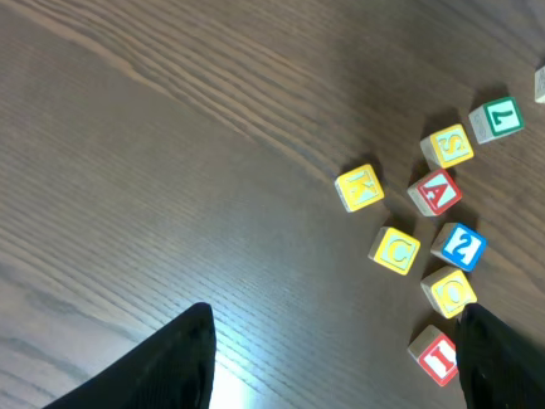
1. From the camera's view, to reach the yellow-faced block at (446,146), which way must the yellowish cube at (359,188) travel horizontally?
right
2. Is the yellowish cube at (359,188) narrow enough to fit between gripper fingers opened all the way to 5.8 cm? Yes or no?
Yes.
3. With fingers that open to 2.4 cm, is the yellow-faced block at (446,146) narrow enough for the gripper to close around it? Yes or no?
No.
